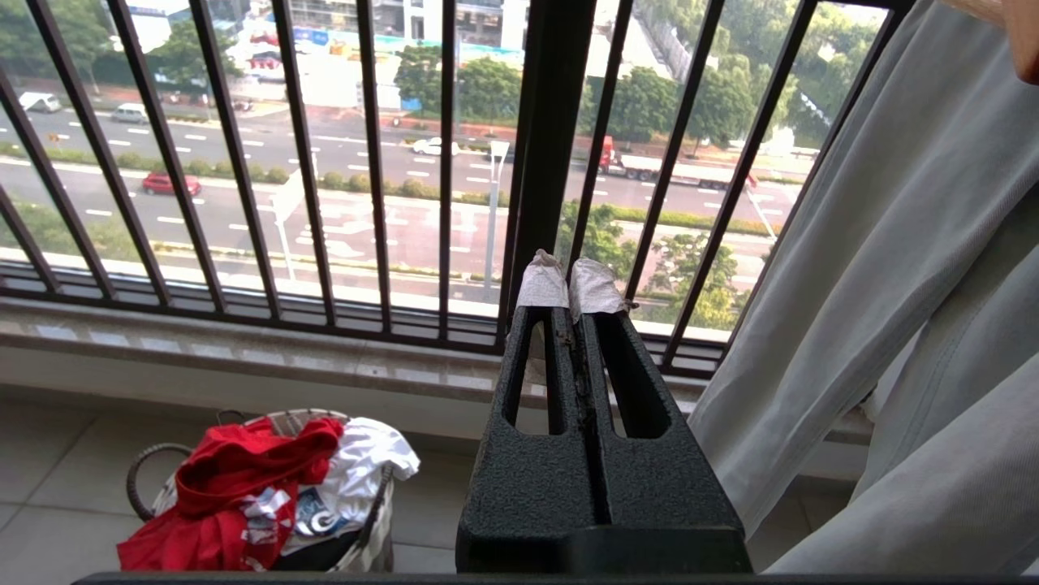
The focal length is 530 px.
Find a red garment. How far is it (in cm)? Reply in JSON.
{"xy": [217, 533], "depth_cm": 79.5}
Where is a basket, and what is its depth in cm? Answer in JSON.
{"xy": [369, 555], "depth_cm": 88.1}
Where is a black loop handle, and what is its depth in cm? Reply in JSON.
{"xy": [146, 514], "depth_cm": 85.3}
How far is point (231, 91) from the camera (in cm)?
89.9
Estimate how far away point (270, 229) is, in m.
1.097
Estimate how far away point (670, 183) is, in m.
0.953
